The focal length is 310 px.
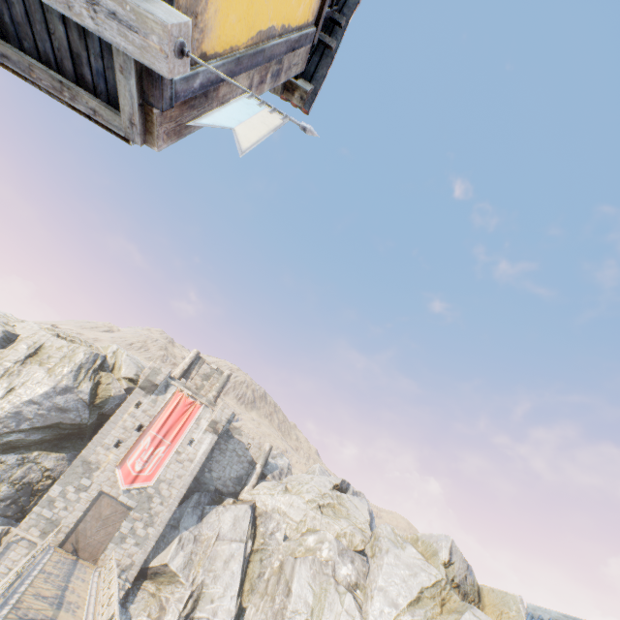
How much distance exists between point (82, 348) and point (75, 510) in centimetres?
1377

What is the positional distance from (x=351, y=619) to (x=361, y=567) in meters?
4.32

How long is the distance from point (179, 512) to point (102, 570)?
267 inches

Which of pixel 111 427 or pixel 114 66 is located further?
pixel 111 427

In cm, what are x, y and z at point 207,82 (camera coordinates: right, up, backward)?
(-83, 184, -251)

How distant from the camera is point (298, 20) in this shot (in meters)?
3.41

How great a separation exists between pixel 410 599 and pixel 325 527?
9.25m

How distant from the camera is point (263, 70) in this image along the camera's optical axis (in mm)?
3303

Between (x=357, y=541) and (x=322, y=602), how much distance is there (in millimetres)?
6793

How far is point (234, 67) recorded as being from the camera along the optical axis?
2730 mm

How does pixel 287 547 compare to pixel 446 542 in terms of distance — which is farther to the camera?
pixel 287 547

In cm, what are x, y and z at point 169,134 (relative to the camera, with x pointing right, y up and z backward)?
(-113, 141, -248)

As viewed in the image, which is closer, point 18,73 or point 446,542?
point 18,73

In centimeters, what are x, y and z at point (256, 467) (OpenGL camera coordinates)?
(-586, -1715, -3378)

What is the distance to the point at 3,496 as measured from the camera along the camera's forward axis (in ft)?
75.0

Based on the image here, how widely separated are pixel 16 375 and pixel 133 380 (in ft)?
29.7

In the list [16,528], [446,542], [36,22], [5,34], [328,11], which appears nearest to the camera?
[36,22]

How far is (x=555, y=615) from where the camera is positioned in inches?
232

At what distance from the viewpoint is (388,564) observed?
24406 millimetres

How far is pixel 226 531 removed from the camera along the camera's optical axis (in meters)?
28.0

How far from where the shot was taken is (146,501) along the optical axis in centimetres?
2600

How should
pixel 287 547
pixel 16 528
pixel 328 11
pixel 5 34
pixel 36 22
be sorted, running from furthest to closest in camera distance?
pixel 287 547 > pixel 16 528 > pixel 328 11 > pixel 5 34 > pixel 36 22

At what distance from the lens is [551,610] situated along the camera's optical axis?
5980 millimetres
